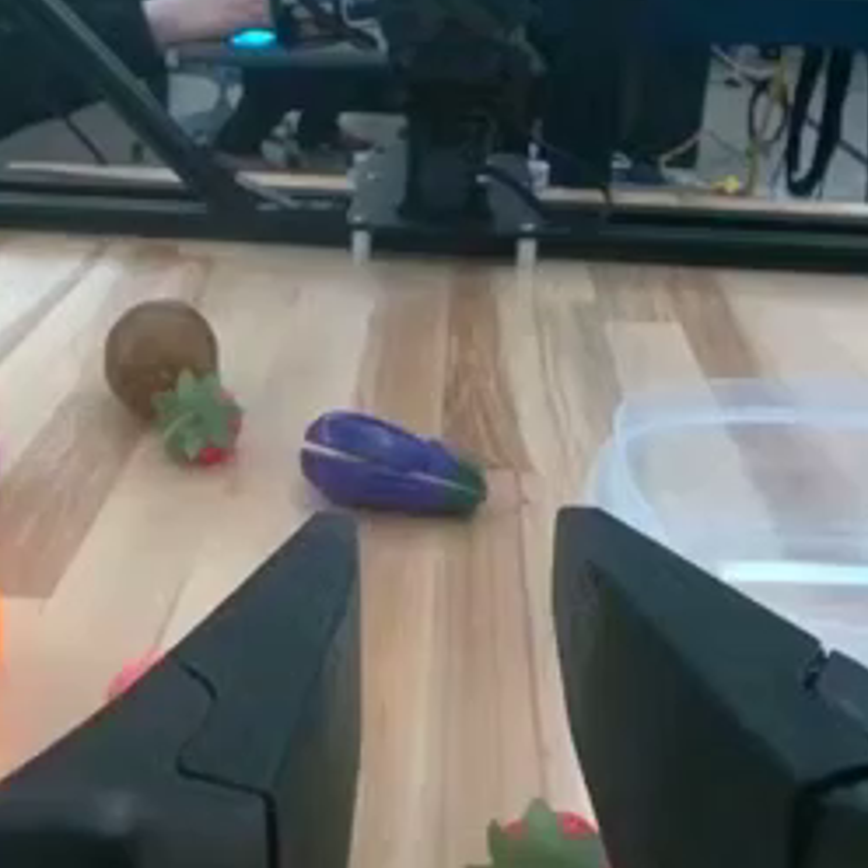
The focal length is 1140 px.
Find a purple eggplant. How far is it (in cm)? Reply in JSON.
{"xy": [372, 467], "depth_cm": 43.9}
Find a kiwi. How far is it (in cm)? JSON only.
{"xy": [162, 344], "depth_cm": 50.1}
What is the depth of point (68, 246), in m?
0.738
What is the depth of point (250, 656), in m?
0.074
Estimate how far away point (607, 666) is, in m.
0.088
